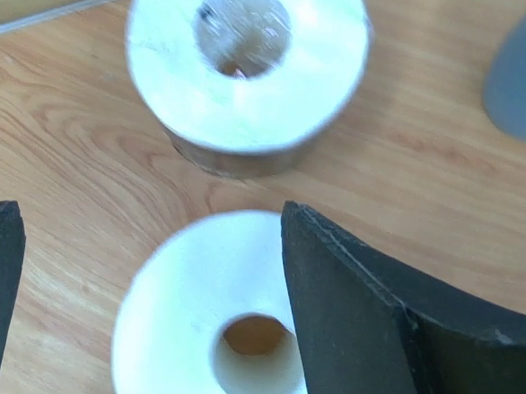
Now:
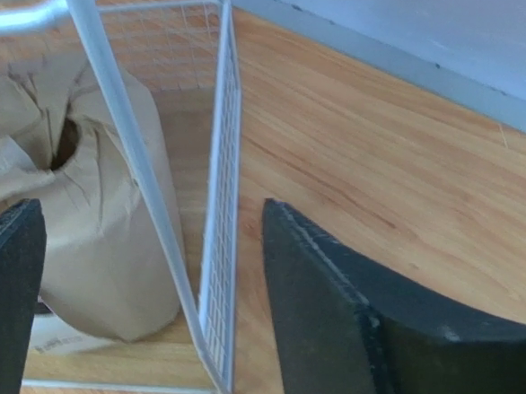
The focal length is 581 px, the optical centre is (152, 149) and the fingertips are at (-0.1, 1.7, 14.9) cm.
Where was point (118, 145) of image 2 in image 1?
out of view
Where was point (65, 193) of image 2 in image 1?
out of view
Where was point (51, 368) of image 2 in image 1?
[31, 2]
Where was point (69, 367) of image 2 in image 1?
out of view
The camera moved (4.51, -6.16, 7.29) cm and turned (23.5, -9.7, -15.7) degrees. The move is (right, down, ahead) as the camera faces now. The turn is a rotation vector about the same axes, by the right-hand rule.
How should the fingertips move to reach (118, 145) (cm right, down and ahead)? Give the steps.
Same point in image 1: out of view, so can't triangulate
Depth ≈ 22.0 cm
Right of the camera = (x − centre x) × depth ÷ focal length = (118 − 152) × 22.0 ÷ 581 = -1.3 cm
Down from the camera = (y − centre y) × depth ÷ focal length = (145 − 149) × 22.0 ÷ 581 = -0.2 cm
Offset = (right, down, depth) − fingertips = (-1.3, -0.2, 22.0) − (-0.1, 1.7, 14.9) = (-1.2, -1.9, 7.1) cm
Would closing now pinch that exact spot? no
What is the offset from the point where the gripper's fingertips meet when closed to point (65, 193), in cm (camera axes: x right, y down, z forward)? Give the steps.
Same point in image 1: out of view, so can't triangulate
Depth ≈ 21.8 cm
Right of the camera = (x − centre x) × depth ÷ focal length = (65 − 152) × 21.8 ÷ 581 = -3.3 cm
Down from the camera = (y − centre y) × depth ÷ focal length = (193 − 149) × 21.8 ÷ 581 = 1.7 cm
Offset = (right, down, depth) − fingertips = (-3.3, 1.7, 21.8) − (-0.1, 1.7, 14.9) = (-3.2, 0.0, 6.9) cm
Would closing now pinch that exact spot? no
